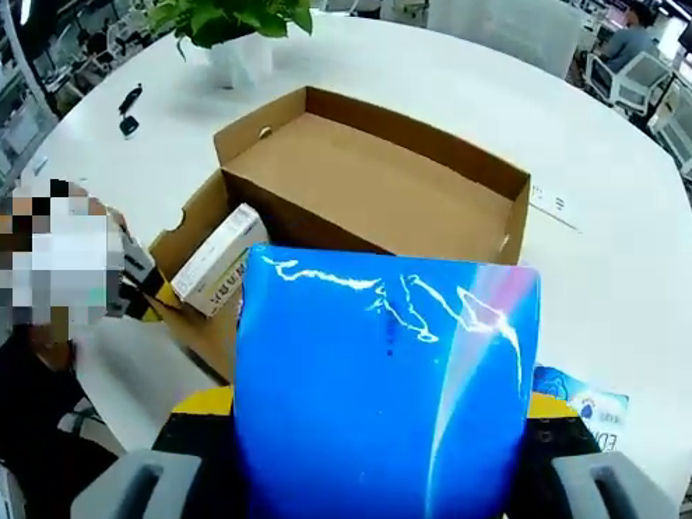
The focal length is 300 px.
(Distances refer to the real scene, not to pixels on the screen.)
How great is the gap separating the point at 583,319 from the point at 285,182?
387mm

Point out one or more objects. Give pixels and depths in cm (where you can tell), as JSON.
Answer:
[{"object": "white carton", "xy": [217, 255], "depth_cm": 26.8}, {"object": "blue-and-white printed sheet", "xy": [580, 409]}, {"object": "glossy blue soft pack", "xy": [385, 395], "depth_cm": 6.9}, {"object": "open box", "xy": [371, 178], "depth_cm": 28.7}, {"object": "round table", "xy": [622, 269]}]

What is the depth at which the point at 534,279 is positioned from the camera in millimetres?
76

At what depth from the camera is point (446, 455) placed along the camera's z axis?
2.44 inches

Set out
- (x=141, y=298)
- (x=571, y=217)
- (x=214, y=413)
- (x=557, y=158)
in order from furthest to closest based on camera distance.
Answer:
1. (x=557, y=158)
2. (x=571, y=217)
3. (x=141, y=298)
4. (x=214, y=413)

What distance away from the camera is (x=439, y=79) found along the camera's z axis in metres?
0.529

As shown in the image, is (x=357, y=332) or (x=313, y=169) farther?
(x=313, y=169)

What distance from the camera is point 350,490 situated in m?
0.060

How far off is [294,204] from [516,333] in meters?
0.222

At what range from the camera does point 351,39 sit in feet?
2.159

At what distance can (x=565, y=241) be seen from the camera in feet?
1.085

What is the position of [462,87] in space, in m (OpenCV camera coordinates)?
(0.240, -0.367, 0.513)

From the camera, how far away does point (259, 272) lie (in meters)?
0.082

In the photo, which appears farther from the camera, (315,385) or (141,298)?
(141,298)

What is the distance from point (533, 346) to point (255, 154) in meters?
0.311

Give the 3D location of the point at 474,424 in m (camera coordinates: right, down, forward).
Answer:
(0.034, 0.044, 0.064)

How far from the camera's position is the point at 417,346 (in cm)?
7.3

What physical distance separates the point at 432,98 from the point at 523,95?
0.819 feet
